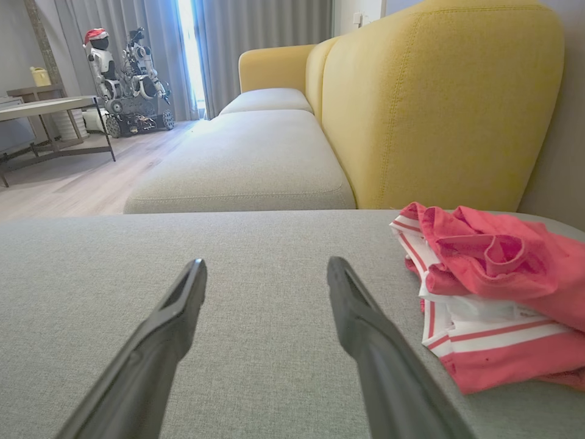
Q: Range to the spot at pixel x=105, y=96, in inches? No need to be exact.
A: 126 inches or so.
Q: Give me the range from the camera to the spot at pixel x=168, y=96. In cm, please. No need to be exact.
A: 326 centimetres, roughly.
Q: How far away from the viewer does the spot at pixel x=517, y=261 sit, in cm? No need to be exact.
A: That's 20 centimetres.
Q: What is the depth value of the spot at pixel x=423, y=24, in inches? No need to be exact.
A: Approximately 21 inches.
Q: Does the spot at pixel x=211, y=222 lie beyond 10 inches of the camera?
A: yes
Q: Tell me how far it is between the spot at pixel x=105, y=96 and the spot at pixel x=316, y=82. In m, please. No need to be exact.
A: Close to 2.68 metres.
